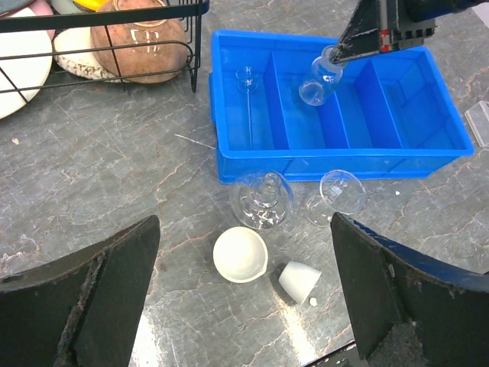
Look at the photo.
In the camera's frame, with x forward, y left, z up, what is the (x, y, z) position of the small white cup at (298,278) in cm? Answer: (33.9, -5.6, -10.7)
